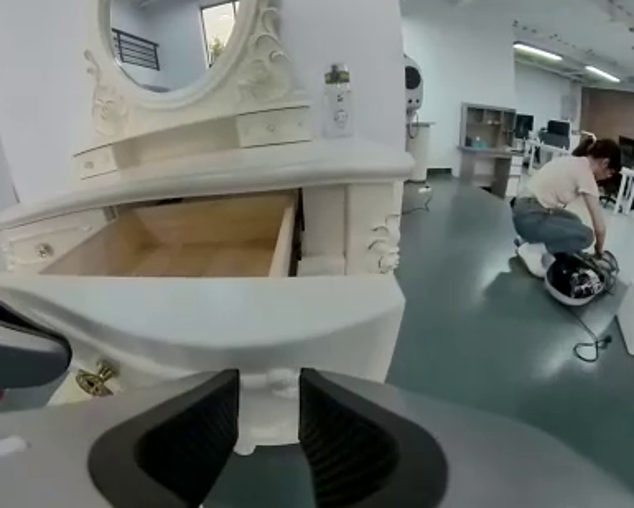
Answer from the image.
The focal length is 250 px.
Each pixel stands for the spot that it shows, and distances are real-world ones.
Prompt: Judging from the image, how far is the spot at pixel [94, 325] from the spot at pixel [142, 239]?
Response: 37.2 centimeters

Prompt: Depth check: which is nearer the camera, the spot at pixel [363, 195] or the spot at pixel [295, 164]?
Response: the spot at pixel [295, 164]

Prompt: which is deeper the spot at pixel [142, 239] or the spot at pixel [323, 291]
Response: the spot at pixel [142, 239]

Prompt: How far off is the spot at pixel [135, 65] from whoever took this picture?
Response: 52.8 centimeters

